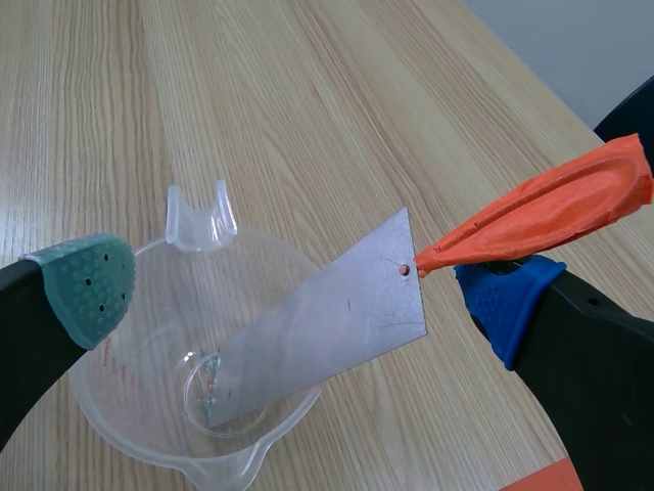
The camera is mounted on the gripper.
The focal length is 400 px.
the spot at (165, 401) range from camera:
20.8 centimetres
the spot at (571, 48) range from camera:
75.2 centimetres
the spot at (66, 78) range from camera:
34.1 centimetres
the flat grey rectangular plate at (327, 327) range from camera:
13.3 centimetres
